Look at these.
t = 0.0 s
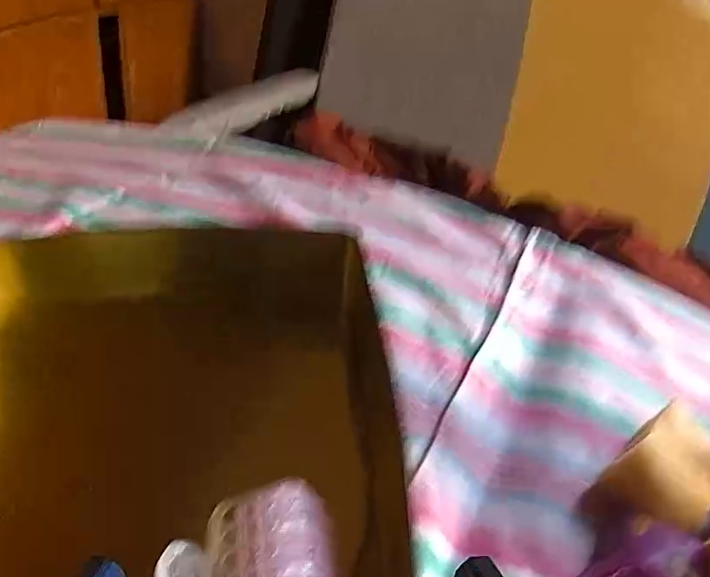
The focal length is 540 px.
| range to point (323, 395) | 274 millimetres |
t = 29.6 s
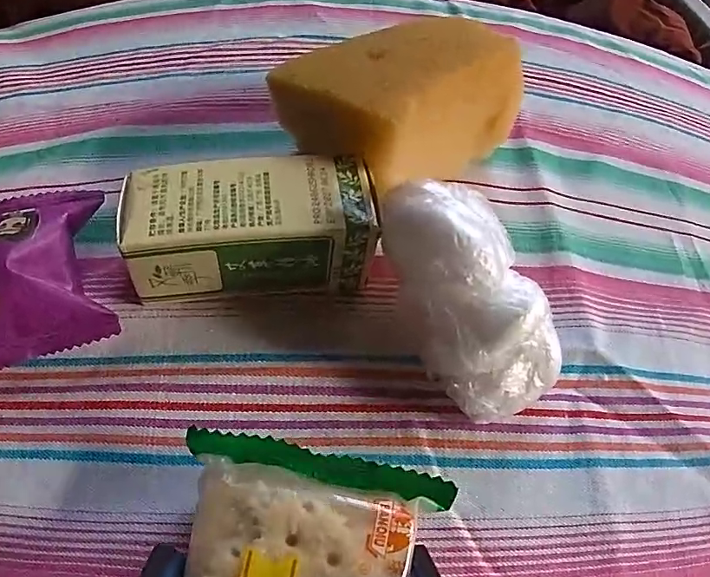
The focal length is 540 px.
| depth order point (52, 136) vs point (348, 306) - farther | point (52, 136) |
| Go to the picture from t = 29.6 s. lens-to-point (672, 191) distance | 222 millimetres |
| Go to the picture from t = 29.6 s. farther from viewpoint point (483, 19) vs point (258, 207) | point (483, 19) |
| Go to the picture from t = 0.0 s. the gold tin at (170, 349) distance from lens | 293 millimetres |
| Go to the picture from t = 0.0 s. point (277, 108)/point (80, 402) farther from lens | point (277, 108) |
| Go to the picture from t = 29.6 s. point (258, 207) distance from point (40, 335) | 73 millimetres |
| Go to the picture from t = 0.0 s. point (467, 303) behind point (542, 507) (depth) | 129 millimetres |
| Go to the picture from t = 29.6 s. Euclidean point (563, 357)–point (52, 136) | 221 millimetres |
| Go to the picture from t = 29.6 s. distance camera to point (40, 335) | 136 millimetres |
